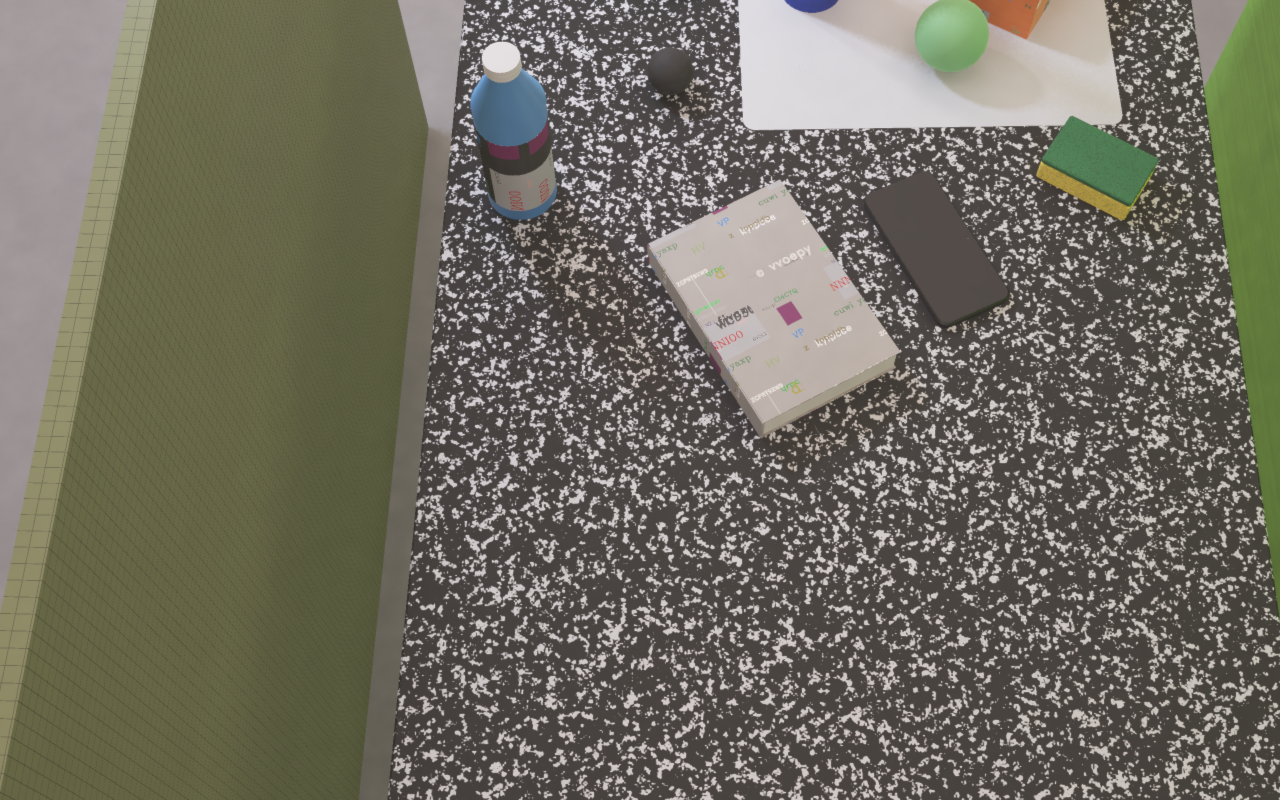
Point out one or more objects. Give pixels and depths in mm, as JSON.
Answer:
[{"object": "book", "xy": [772, 308], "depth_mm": 1340}, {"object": "phone", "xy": [935, 249], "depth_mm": 1387}]

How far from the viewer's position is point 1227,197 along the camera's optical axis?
6.408 ft

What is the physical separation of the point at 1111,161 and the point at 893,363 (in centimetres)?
27.3

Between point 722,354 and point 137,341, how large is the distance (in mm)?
484

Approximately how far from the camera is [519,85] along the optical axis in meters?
1.274

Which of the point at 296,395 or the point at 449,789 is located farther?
the point at 296,395

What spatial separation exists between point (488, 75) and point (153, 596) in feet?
1.562

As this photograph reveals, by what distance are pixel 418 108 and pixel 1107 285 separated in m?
1.045

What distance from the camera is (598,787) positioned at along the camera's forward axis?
1.205 metres

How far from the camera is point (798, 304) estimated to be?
1.342 metres

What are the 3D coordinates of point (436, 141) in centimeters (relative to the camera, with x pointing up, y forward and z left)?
(35.3, 217.6, 27.8)

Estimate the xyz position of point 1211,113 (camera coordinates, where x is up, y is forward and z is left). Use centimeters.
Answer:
(36.4, 202.0, -72.5)

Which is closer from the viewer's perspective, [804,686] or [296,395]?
[804,686]

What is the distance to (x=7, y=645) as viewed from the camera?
0.887 meters

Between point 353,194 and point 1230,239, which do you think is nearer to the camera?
point 353,194

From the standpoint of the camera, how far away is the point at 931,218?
140.0 centimetres

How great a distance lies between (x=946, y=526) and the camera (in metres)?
1.288

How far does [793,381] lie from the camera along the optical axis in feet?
4.303
